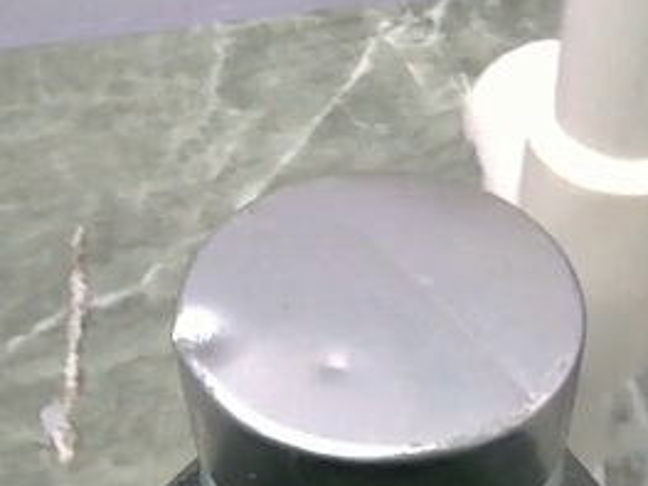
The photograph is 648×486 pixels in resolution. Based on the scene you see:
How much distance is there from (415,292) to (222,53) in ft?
1.369

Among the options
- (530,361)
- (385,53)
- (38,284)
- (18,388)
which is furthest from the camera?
(385,53)

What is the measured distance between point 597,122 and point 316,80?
0.306 m

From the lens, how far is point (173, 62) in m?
0.490

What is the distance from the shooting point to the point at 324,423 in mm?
80

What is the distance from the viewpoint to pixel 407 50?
48.5 cm

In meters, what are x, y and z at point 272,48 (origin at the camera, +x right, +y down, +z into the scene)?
(-0.021, -0.087, 0.492)

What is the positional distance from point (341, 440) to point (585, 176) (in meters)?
0.115

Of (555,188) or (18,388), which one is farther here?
(18,388)

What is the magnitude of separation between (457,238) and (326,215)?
1.2 cm

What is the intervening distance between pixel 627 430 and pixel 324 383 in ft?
0.934

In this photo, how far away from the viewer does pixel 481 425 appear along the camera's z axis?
7.9cm

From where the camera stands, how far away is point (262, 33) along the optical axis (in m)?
0.500

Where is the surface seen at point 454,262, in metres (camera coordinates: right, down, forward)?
(0.011, 0.002, 0.091)

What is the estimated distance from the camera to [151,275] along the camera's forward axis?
409 millimetres

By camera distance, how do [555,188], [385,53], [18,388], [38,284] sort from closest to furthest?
[555,188] < [18,388] < [38,284] < [385,53]

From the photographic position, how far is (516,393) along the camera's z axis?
0.081 m

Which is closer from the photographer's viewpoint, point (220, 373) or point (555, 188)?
point (220, 373)

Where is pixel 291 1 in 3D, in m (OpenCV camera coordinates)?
(-0.013, -0.111, 0.507)

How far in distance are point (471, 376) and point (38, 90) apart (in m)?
0.431

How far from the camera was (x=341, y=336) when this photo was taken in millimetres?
86

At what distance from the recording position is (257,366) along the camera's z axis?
8.4 centimetres

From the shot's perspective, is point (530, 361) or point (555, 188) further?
point (555, 188)
